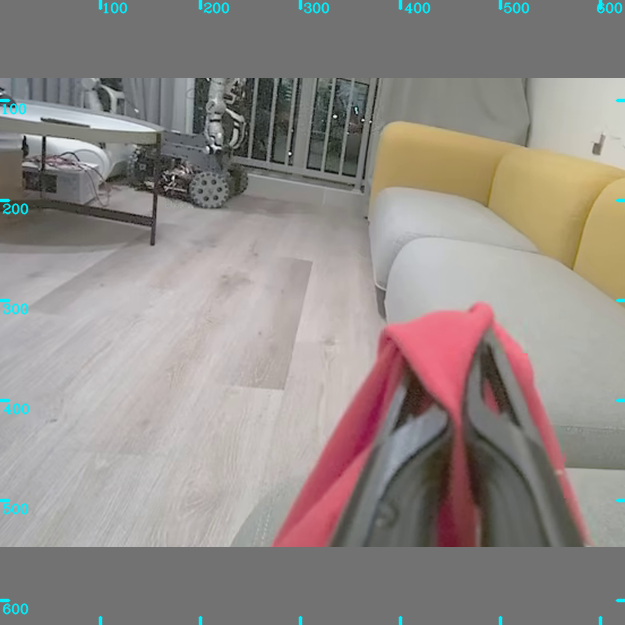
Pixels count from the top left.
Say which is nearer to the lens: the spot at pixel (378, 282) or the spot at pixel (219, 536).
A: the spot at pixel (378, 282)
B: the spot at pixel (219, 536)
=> B
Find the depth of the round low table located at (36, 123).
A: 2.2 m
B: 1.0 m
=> A
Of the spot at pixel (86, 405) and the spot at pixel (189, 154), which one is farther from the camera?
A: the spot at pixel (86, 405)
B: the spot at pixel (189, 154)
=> B
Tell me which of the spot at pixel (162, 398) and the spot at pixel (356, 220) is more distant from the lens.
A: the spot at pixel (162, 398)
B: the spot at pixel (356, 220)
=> B
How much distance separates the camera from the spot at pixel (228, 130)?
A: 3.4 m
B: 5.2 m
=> A
